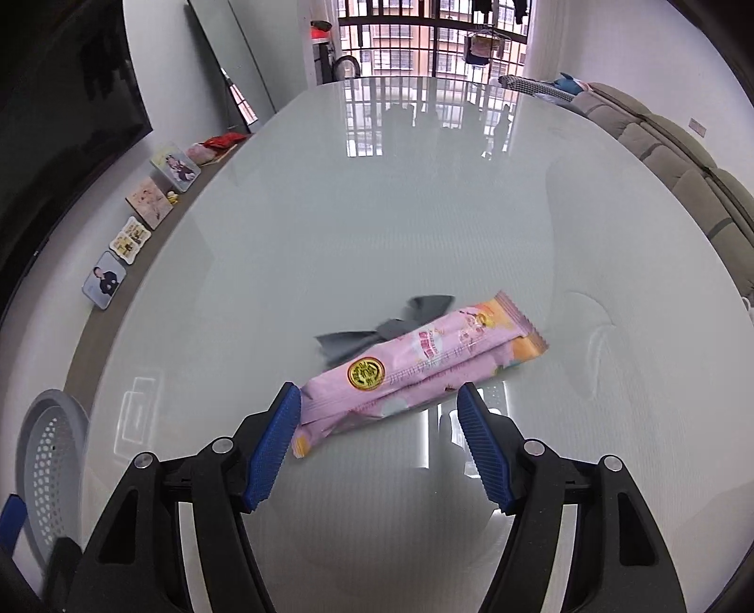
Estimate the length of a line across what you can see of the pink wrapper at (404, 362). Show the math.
Actual span ~ 3.0 cm
Endpoints: (394, 339), (421, 403)
Span in the image = sqrt((421 - 394)**2 + (403 - 339)**2) = 69 px
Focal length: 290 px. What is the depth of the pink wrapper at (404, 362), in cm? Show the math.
Depth = focal length * actual span / span in the image = 290 * 3.0 / 69 = 12.6 cm
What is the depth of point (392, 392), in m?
0.12
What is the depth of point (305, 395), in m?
0.12
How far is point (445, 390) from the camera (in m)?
0.12
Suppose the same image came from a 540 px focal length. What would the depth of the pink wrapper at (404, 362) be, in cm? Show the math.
Depth = focal length * actual span / span in the image = 540 * 3.0 / 69 = 23.5 cm
